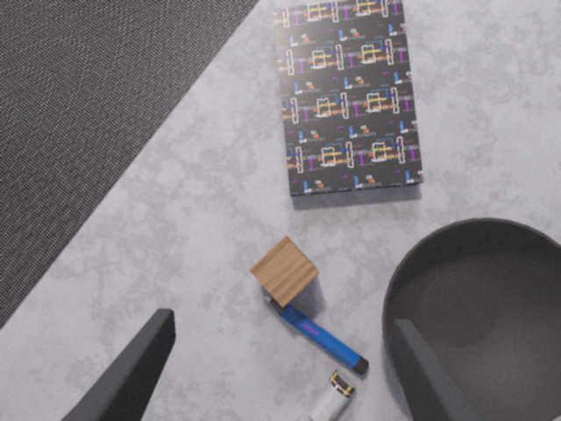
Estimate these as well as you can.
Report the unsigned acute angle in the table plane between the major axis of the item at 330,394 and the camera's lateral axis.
53 deg.
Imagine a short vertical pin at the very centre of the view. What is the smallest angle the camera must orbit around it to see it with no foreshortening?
86 deg.
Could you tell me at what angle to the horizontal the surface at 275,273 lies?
0 deg.
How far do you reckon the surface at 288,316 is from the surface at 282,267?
0.070 metres.
